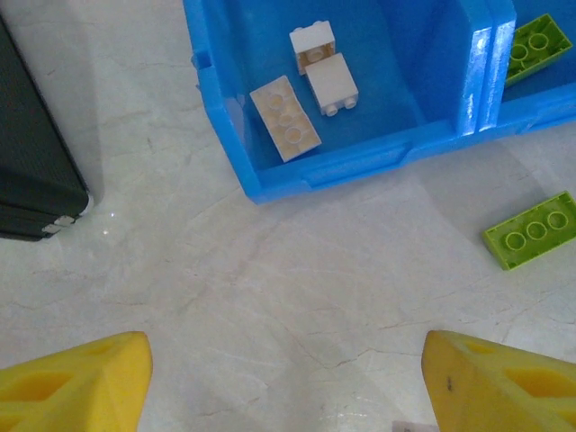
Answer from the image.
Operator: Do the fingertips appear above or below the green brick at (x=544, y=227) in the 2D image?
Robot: below
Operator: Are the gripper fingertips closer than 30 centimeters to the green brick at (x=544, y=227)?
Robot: yes
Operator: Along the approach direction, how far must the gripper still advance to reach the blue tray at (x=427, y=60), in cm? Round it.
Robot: 19 centimeters
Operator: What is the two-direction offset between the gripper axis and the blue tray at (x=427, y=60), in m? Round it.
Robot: right by 0.10 meters, up by 0.06 meters
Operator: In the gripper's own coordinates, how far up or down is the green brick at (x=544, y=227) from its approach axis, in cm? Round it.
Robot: down by 4 centimeters
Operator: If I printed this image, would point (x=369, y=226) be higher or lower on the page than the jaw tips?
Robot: higher
